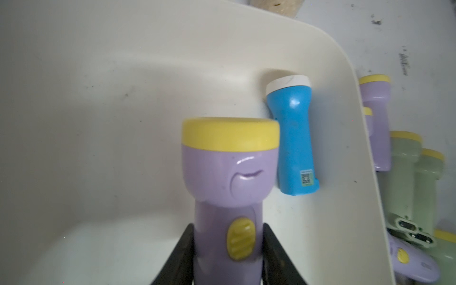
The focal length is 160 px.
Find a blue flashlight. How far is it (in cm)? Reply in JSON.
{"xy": [292, 138], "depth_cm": 16.6}
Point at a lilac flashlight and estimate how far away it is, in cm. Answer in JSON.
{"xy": [229, 173], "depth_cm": 6.1}
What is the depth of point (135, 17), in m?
0.12
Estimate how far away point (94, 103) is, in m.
0.15
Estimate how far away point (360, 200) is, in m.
0.14
